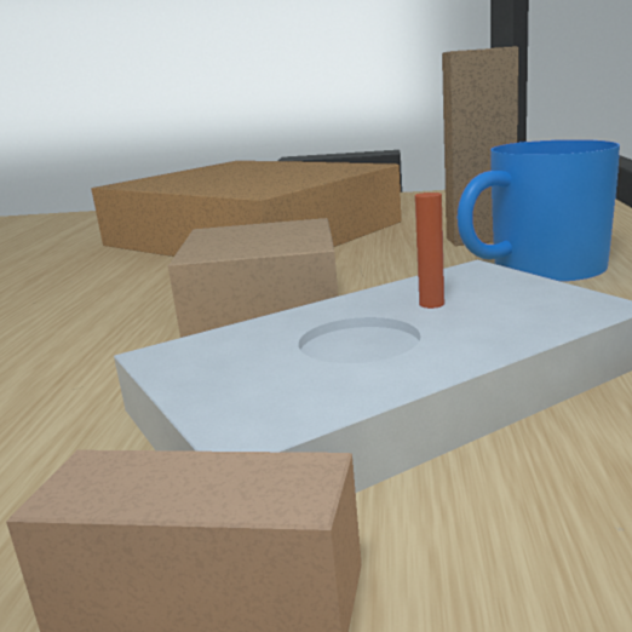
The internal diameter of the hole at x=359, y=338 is 5.5 cm.
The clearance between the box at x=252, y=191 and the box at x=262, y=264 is 4.0 cm.
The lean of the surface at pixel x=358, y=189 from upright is 0 degrees.
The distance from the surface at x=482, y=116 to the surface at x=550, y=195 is 12.6 cm.
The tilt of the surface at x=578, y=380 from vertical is 0 degrees.
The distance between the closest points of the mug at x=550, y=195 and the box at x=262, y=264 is 8.2 cm.
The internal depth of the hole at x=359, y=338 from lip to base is 0.5 cm.
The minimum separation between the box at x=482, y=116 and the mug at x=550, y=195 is 3.8 cm.
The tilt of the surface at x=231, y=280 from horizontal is 90 degrees.
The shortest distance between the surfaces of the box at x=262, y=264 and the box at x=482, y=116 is 12.3 cm.
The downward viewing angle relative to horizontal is 19 degrees.
